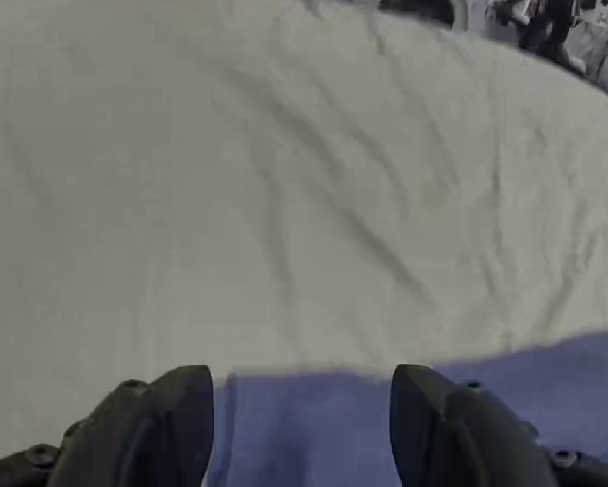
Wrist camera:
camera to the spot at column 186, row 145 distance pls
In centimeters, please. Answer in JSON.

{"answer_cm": 29.3}

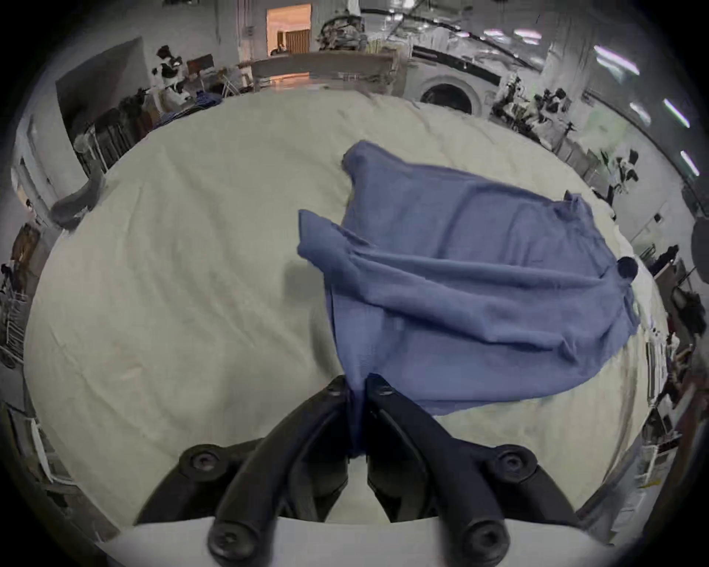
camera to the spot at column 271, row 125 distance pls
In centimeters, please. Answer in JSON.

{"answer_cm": 30.6}

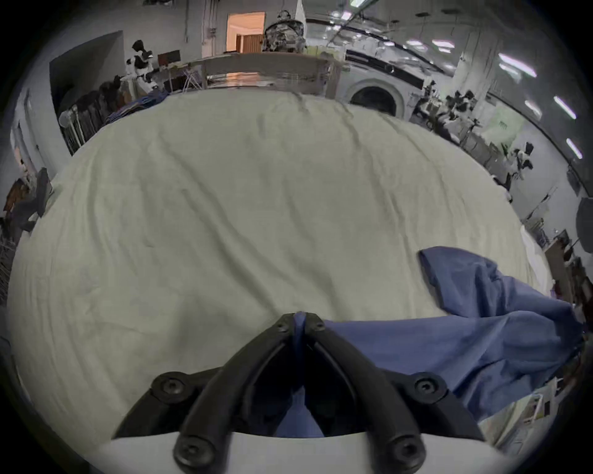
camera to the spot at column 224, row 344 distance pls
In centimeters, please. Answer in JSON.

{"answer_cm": 10.7}

